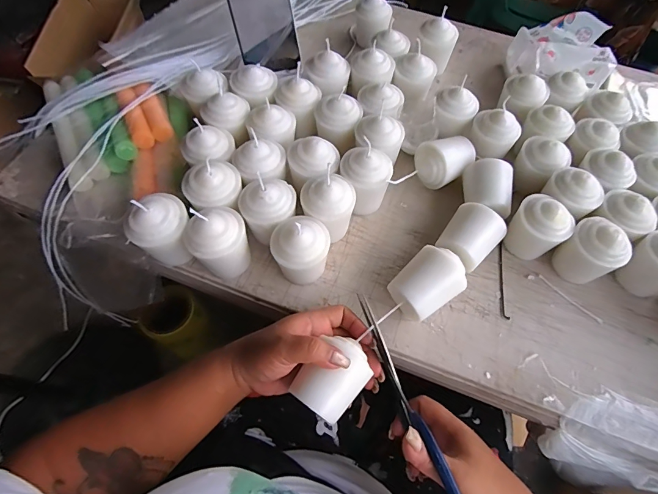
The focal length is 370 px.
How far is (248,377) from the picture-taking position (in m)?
0.327

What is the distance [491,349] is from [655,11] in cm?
133.3

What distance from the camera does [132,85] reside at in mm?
484

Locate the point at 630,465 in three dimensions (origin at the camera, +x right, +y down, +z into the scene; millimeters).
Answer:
(301, 218, 354)

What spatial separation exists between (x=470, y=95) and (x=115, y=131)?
43.2 cm

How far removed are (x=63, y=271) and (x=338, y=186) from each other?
37.0cm

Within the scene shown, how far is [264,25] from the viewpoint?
476 millimetres

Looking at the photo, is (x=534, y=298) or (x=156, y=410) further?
(x=534, y=298)

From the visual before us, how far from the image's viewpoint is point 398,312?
387 millimetres

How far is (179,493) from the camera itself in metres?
0.227

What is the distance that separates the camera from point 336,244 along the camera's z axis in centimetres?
42.5

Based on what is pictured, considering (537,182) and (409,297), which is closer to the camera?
(409,297)

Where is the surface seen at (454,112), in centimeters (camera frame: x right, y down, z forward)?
(15.7, -16.7, 45.3)

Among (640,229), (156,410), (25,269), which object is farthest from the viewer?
(25,269)

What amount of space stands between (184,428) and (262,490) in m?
0.118

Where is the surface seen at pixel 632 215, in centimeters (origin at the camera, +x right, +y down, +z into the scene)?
(31.9, -3.3, 37.3)

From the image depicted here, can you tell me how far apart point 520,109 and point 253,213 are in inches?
14.40

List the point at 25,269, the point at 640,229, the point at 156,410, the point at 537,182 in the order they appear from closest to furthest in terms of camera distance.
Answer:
the point at 156,410 < the point at 640,229 < the point at 537,182 < the point at 25,269

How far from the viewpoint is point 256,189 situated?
37.2 cm

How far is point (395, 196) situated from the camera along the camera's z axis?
18.14 inches

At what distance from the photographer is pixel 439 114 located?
0.454 meters

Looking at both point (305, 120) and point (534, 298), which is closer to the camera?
point (534, 298)

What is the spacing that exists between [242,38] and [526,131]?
378 millimetres
